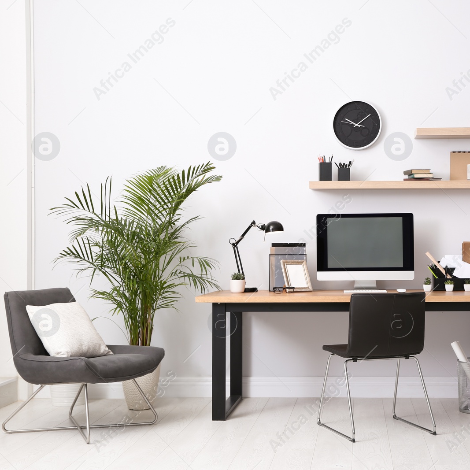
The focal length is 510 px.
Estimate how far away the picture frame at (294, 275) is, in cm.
323.2
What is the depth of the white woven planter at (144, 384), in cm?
322.5
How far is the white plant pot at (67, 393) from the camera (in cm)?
327.7
